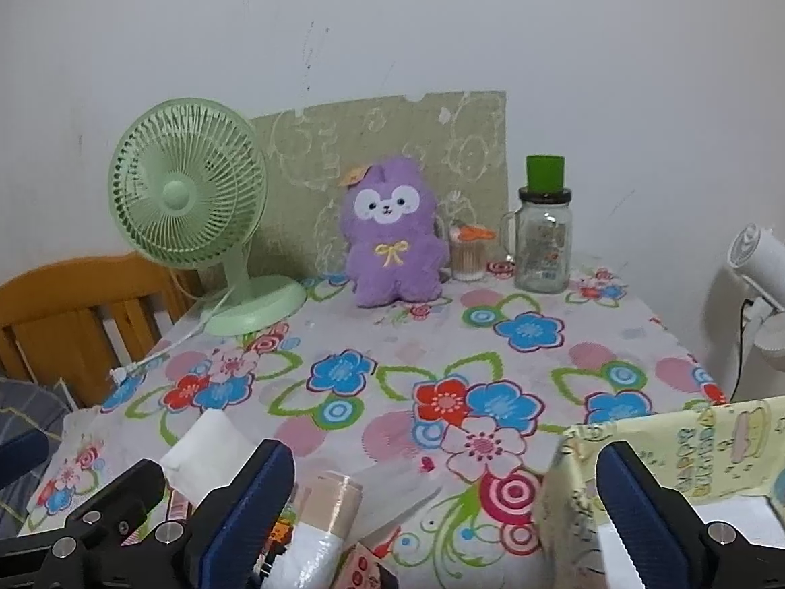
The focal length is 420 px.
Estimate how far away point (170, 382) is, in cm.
43.0
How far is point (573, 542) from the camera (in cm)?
15.9
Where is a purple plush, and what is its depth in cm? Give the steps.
Position in the image: (397, 255)
Endpoints: (345, 237), (433, 226)
Size in the image = sqrt((433 - 345)^2 + (237 - 226)^2) = 89 px
Actual size: about 12.4 cm
Depth = focal length * actual size / size in the image = 420 * 12.4 / 89 = 58.5 cm
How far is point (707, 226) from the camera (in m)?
0.68
